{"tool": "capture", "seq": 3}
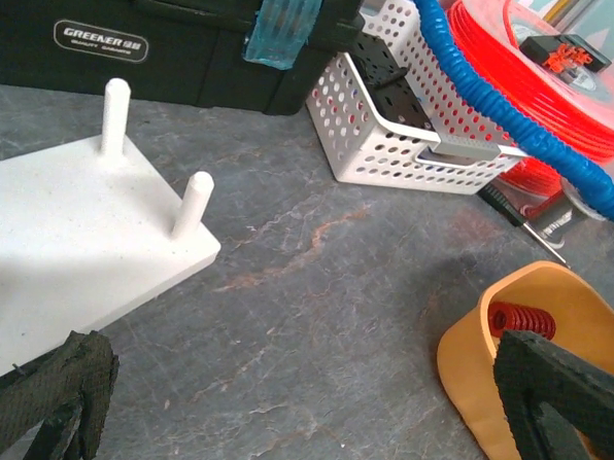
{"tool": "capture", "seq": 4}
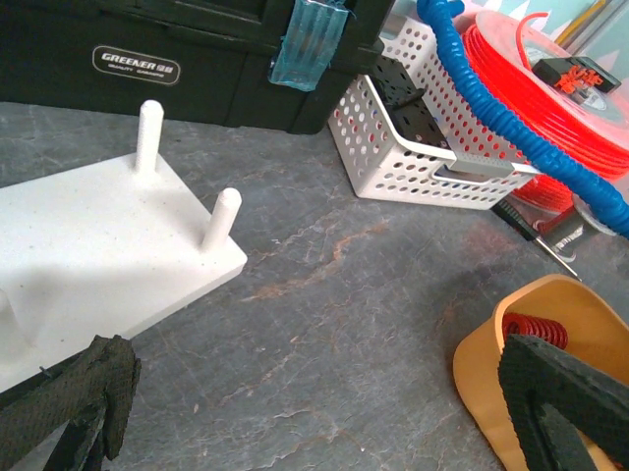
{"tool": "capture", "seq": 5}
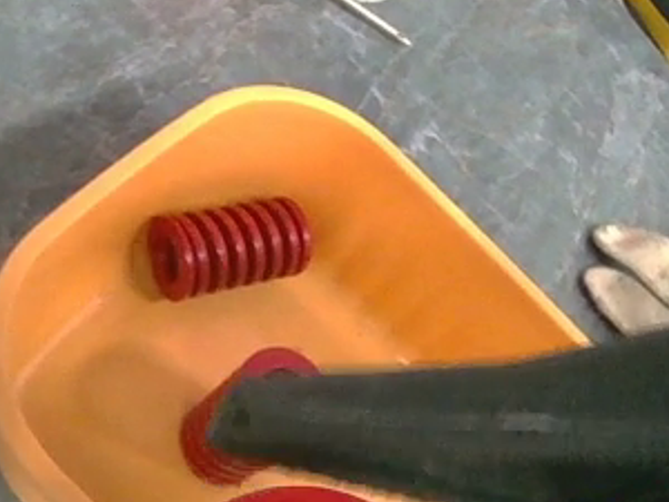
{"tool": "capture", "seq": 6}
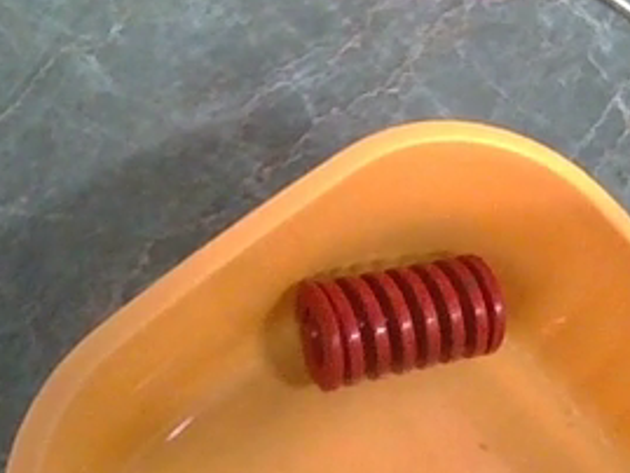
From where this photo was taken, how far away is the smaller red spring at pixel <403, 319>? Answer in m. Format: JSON {"answer_m": 0.239}
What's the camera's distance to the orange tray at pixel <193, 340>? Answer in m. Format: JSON {"answer_m": 0.230}
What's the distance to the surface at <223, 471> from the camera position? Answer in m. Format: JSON {"answer_m": 0.241}
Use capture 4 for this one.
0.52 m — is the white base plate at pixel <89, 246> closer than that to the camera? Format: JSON {"answer": true}
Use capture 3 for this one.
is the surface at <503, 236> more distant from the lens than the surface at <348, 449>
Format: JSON {"answer": true}
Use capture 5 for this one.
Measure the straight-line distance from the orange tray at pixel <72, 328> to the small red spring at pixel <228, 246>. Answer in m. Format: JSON {"answer_m": 0.058}
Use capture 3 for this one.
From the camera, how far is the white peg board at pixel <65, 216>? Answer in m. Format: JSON {"answer_m": 0.238}
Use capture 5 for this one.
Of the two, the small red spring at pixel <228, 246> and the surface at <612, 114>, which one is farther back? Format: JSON {"answer": "surface at <612, 114>"}
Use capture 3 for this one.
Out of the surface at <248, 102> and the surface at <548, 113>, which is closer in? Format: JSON {"answer": "surface at <248, 102>"}
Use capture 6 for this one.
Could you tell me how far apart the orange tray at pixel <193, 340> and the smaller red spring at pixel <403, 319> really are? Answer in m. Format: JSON {"answer_m": 0.053}
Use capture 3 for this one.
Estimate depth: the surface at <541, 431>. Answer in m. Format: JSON {"answer_m": 0.082}
